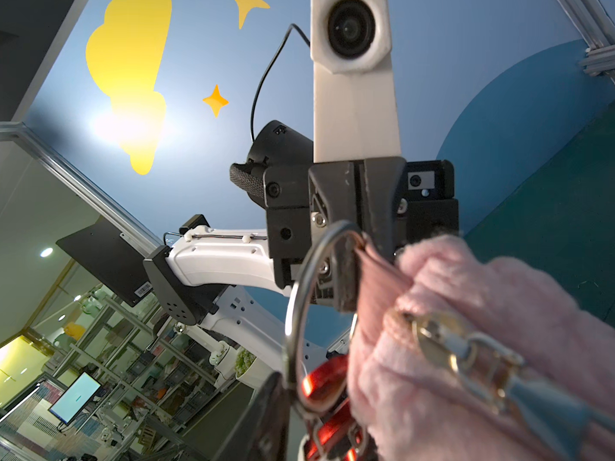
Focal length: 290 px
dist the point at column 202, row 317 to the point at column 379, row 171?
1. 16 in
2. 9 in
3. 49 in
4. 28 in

1

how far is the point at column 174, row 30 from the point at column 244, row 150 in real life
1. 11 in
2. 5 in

1

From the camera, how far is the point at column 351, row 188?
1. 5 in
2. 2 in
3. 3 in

1

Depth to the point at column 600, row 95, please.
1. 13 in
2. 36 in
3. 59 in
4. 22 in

4

